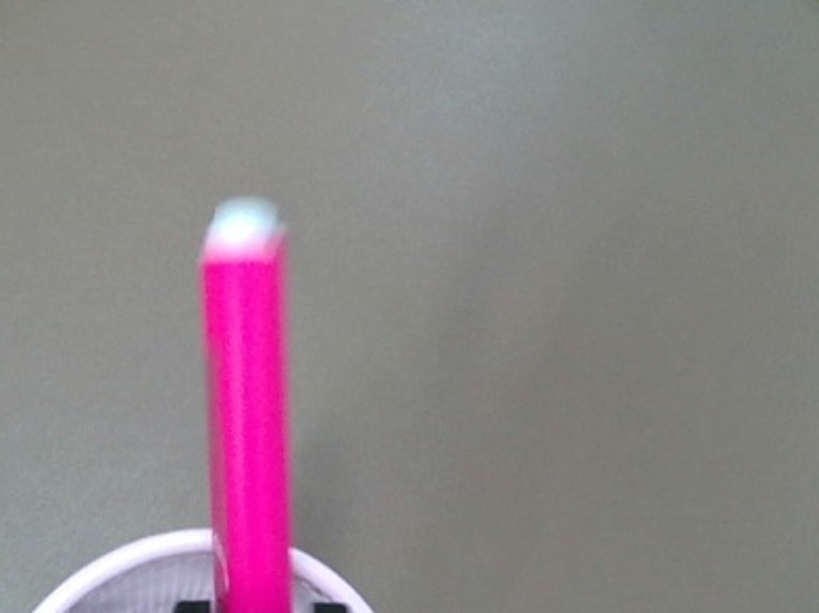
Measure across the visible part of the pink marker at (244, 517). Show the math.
True size ≈ 1.4 cm
Edge pixels: (213, 518), (288, 516)
Size in pixels = √((288 − 213)² + (518 − 516)²) = 75 px
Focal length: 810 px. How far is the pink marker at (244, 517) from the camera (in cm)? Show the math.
Distance = focal length × true size ÷ size in pixels = 810 × 1.4 ÷ 75 = 15.1 cm
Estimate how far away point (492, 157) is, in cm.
36.6
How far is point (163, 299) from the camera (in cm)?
30.4
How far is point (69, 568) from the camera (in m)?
0.26
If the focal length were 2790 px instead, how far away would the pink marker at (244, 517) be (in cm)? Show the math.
Distance = focal length × true size ÷ size in pixels = 2790 × 1.4 ÷ 75 = 52.1 cm
